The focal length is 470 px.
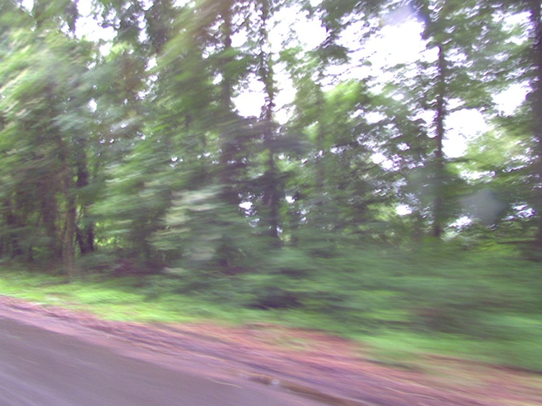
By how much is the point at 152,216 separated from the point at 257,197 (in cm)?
276

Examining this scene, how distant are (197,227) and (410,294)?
13.9ft

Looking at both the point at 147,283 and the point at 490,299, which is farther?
the point at 147,283

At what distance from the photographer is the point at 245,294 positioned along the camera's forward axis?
10116 mm

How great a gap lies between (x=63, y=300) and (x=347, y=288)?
22.9 ft

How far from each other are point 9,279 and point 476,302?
14975 mm

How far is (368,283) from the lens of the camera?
7923 mm

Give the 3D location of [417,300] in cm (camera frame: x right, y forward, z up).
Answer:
(222, 730, -145)

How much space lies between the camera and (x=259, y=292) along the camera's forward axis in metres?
8.84

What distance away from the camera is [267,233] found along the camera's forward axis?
9859 millimetres

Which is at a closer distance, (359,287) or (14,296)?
(359,287)

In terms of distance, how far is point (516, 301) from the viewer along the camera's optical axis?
252 inches

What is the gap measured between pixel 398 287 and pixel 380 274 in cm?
37

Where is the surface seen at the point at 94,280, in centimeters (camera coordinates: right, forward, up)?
(-498, 1303, -211)

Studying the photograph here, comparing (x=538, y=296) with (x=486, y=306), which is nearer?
(x=538, y=296)

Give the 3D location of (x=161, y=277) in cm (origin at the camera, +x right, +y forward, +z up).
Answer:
(-297, 1264, -197)

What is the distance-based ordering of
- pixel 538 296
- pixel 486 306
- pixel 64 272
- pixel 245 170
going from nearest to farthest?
pixel 538 296 < pixel 486 306 < pixel 245 170 < pixel 64 272

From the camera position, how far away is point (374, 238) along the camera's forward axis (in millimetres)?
12270

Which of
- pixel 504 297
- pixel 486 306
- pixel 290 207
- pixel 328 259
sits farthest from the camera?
pixel 290 207

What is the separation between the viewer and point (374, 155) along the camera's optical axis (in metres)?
37.4

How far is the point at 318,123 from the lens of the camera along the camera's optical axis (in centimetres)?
1422

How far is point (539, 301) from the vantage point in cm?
683

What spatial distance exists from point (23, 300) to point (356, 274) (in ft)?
24.8
